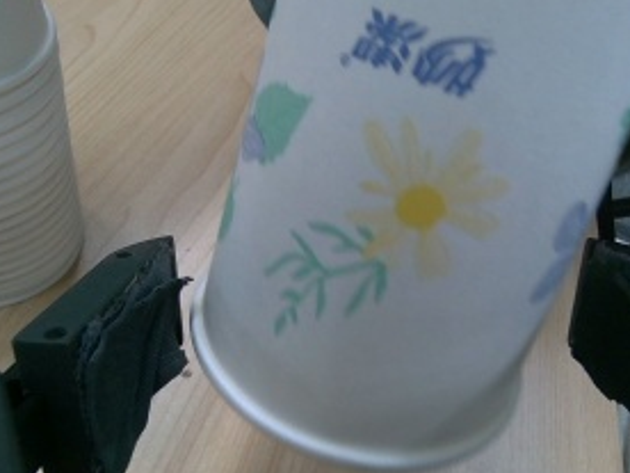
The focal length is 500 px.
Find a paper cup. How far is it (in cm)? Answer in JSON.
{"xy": [448, 99], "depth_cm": 6.4}
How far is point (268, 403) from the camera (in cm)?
9.1
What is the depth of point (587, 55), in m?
0.061
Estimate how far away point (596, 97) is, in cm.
6.4
